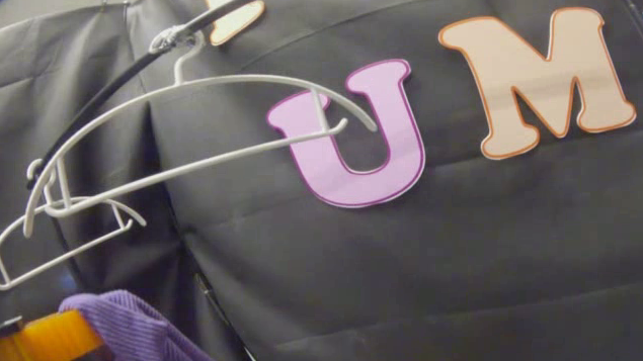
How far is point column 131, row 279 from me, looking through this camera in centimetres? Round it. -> 59
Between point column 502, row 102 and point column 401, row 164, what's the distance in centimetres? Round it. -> 23
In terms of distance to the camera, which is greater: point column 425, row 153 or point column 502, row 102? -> point column 425, row 153
